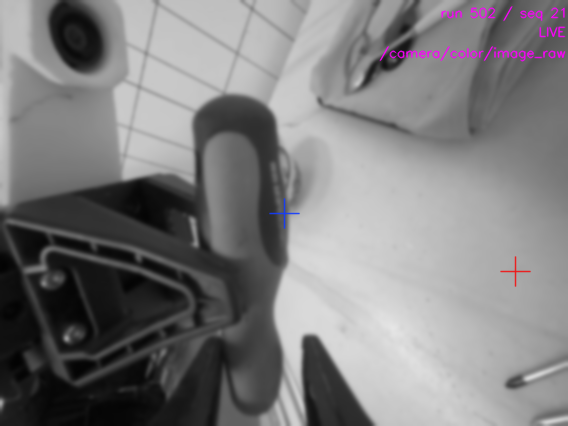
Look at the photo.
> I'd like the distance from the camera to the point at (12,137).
68 millimeters
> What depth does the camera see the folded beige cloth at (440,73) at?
234 millimeters
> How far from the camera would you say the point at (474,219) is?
212 millimeters
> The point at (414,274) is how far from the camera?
240 millimeters
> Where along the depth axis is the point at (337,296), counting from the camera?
303 millimeters
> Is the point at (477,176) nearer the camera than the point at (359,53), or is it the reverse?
The point at (477,176)
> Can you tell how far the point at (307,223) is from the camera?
375 millimeters
